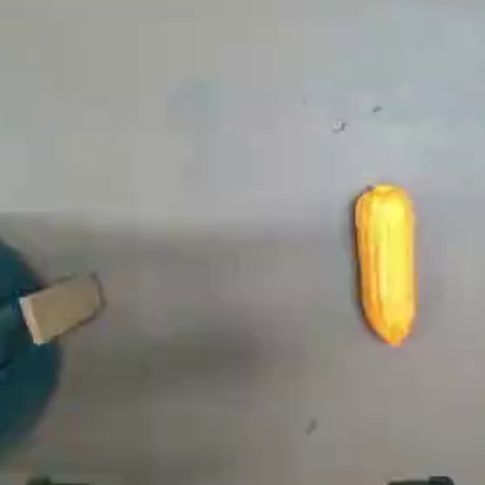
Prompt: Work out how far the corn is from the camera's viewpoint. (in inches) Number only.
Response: 21.4

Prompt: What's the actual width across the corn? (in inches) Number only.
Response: 1.7

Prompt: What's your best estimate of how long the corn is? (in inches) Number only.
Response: 5.0

